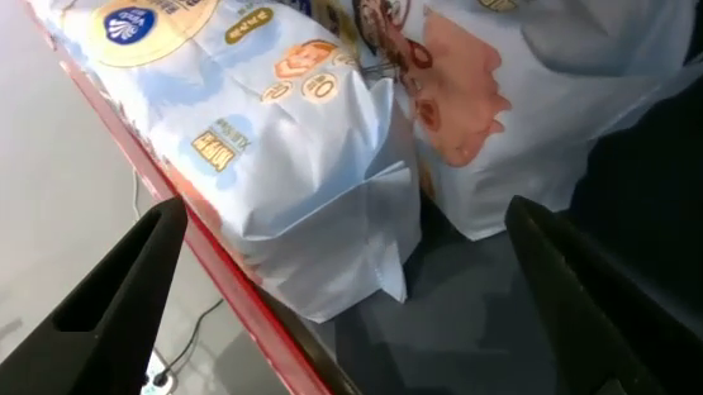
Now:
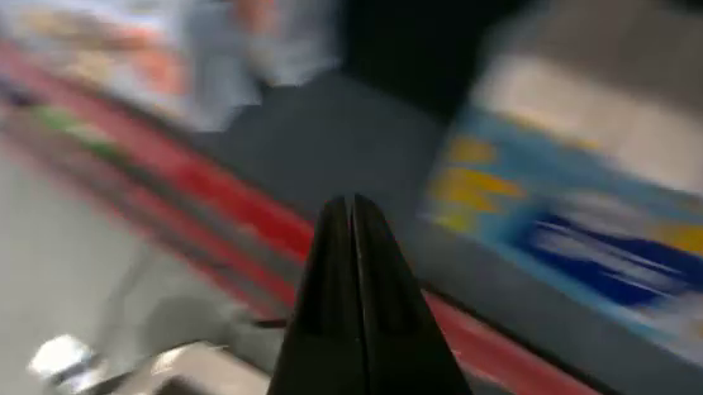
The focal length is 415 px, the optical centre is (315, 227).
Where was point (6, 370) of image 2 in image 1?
hidden
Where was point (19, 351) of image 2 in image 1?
hidden
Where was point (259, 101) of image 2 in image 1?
hidden
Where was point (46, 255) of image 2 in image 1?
hidden
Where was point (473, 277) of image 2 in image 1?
out of view
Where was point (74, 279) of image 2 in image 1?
hidden
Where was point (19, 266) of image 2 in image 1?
hidden
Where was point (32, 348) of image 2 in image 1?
hidden
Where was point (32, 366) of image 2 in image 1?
hidden
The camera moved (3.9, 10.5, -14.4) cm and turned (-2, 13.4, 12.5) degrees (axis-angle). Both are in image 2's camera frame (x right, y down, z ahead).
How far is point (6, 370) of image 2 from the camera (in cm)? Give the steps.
Match in image 1: hidden, so can't triangulate
Depth by eye ~ 121.1 cm
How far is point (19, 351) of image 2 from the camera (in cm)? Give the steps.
Match in image 1: hidden, so can't triangulate
Depth by eye ~ 122.2 cm
